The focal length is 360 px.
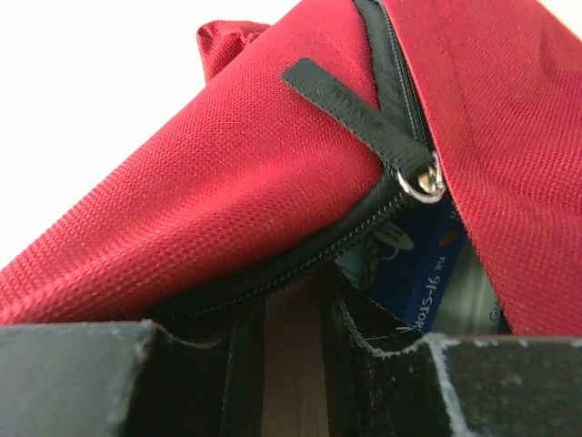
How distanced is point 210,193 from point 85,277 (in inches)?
1.50

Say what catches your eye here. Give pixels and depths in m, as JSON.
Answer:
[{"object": "blue book", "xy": [436, 274], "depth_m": 0.189}]

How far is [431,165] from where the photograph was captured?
103 millimetres

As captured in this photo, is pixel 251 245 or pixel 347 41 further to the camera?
pixel 347 41

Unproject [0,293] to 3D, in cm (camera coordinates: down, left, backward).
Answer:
(1.6, 6.8, -8.1)

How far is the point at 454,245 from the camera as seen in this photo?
0.629ft

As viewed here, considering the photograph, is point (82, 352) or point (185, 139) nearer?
point (82, 352)

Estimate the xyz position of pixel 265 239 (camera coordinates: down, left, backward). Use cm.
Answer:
(0.4, 0.9, -9.8)

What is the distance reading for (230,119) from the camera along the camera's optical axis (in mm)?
113

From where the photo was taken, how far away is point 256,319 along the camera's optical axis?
0.321ft

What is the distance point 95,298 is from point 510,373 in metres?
0.083

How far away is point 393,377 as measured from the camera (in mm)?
48

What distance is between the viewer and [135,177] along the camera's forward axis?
10.1cm

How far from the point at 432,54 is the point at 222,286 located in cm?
10.5

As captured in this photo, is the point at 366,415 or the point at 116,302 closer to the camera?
the point at 366,415

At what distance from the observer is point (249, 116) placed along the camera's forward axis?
0.114 m

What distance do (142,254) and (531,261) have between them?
0.338ft

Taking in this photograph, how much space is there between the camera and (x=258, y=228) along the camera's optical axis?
0.098 metres
